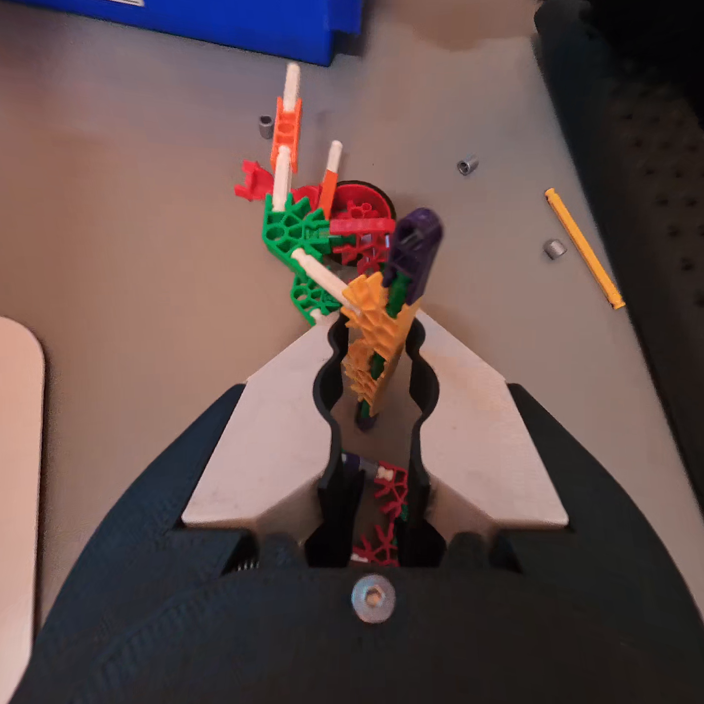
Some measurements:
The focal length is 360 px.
(1) Which one is closer to the lens, the grey table at column 111, row 199 or the point at column 5, row 358, in this image?
A: the grey table at column 111, row 199
B: the point at column 5, row 358
Solution: B
(2) Could you estimate how far the toy model at column 319, row 242 is from the camera?
A: 138 mm
B: 453 mm
C: 250 mm
Solution: A
(3) Range to the loose yellow rod at column 582, row 246?
A: 210 mm
B: 141 mm
Solution: A
(4) Could you work out the distance between the toy model at column 319, row 242 and the grey table at column 111, row 199?
A: 139 mm
B: 247 mm
Solution: A
